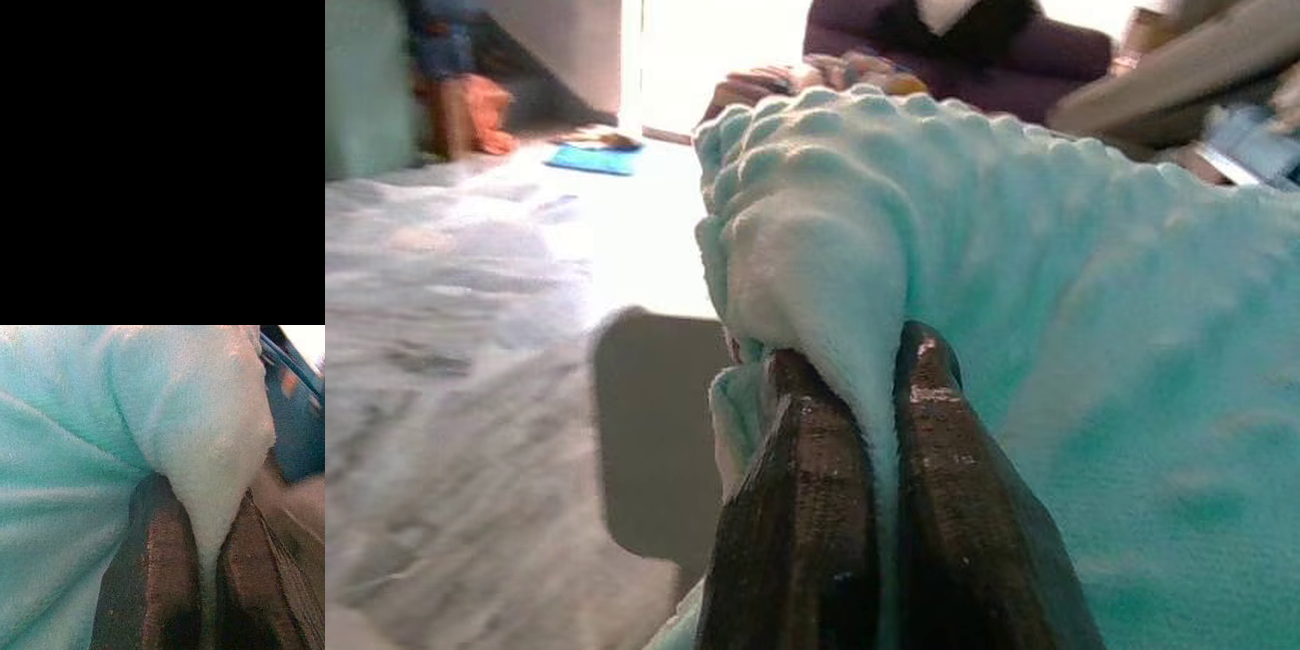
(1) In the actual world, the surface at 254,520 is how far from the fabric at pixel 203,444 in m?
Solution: roughly 0.017 m
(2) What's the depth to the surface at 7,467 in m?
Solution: roughly 0.095 m
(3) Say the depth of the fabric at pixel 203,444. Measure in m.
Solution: roughly 0.070 m
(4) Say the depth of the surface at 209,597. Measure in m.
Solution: roughly 0.069 m
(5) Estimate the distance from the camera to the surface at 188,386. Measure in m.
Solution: roughly 0.077 m
